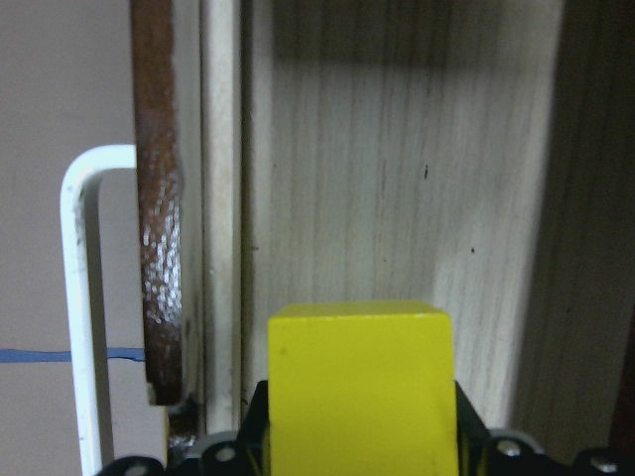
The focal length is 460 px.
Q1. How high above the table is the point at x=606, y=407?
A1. 5.0 inches

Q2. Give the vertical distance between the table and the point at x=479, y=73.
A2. 5.0 inches

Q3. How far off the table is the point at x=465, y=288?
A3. 5.0 inches

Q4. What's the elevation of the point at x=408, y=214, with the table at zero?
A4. 5.0 inches

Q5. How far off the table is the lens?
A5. 12.0 inches

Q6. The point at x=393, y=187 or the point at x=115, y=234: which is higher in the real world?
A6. The point at x=393, y=187

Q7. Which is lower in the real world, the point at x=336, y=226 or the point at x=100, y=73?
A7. The point at x=100, y=73

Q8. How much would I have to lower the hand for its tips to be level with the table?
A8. 6.4 inches

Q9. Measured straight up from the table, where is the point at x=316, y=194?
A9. 5.0 inches

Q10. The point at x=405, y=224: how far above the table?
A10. 5.0 inches

